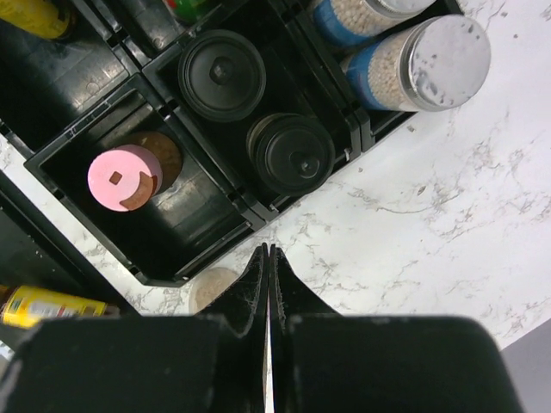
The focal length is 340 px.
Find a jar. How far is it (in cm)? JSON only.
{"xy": [431, 66], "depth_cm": 21.2}
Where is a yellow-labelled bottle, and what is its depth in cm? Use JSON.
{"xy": [50, 19], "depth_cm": 27.8}
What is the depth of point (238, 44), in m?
0.228
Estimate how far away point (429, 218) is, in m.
0.407
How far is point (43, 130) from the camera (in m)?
0.303
